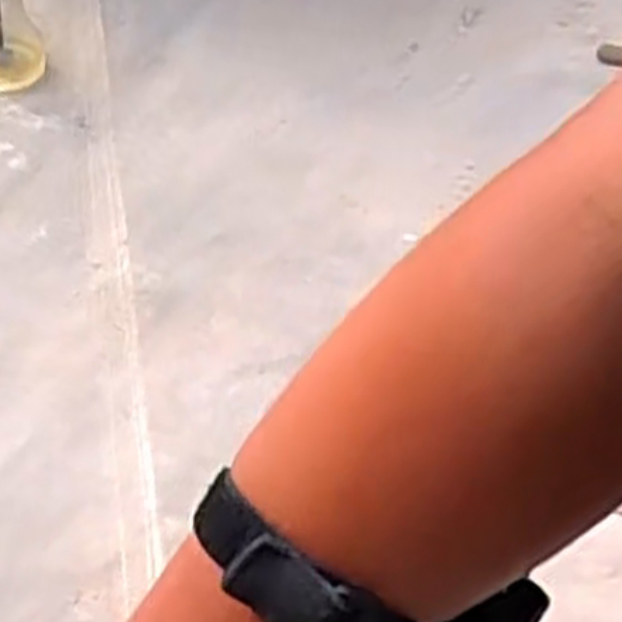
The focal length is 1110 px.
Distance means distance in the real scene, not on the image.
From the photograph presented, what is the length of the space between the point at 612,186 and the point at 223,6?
84.0cm

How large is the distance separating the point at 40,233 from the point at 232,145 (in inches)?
7.32

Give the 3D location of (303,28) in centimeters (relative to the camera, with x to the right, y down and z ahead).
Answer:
(-0.7, -26.4, 103.5)

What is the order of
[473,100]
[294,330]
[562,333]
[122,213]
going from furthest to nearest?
[473,100], [122,213], [294,330], [562,333]

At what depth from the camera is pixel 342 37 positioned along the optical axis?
1.029 meters

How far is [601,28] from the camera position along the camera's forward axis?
103.9 cm

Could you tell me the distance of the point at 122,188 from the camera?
2.836ft

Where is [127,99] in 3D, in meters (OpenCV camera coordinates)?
(-0.158, -0.183, 0.944)

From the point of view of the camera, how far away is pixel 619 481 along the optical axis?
0.292 m

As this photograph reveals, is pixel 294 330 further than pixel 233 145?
No

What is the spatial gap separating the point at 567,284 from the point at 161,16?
0.826m

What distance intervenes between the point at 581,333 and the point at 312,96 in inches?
28.83

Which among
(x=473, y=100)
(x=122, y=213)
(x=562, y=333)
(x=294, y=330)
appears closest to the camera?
(x=562, y=333)

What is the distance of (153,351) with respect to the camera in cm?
73.8

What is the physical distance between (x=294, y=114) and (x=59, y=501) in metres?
0.436

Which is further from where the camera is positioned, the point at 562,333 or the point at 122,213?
the point at 122,213

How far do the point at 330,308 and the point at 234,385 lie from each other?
102mm

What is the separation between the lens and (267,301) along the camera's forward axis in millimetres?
772

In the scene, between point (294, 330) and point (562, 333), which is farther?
point (294, 330)

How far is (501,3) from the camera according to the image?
104.6 centimetres

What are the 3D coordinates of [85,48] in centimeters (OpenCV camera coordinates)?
(-20.3, -23.6, 97.7)

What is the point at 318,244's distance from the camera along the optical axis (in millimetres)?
814

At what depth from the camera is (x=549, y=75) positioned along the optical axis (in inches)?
38.65
